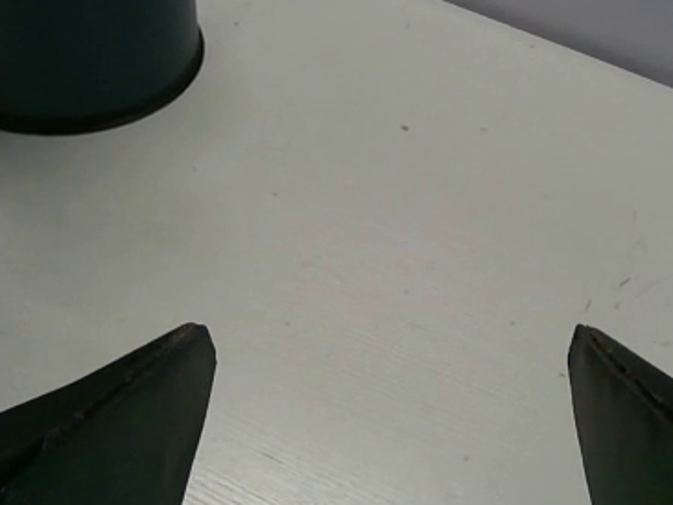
Query: Is the distance from the camera to the spot at column 115, row 410 smaller than the distance from the camera to the spot at column 522, row 76?
Result: yes
Query: Which is at less depth: the spot at column 218, row 483 or the spot at column 458, row 253? Answer in a sentence.
Result: It looks like the spot at column 218, row 483 is nearer.
Query: Check if the spot at column 113, row 2 is closer to camera than the spot at column 489, row 82.
Result: yes
Query: Tell me the distance from the camera to the spot at column 637, row 94. Measure in m. Answer in a sentence.
Result: It's about 0.713m away.
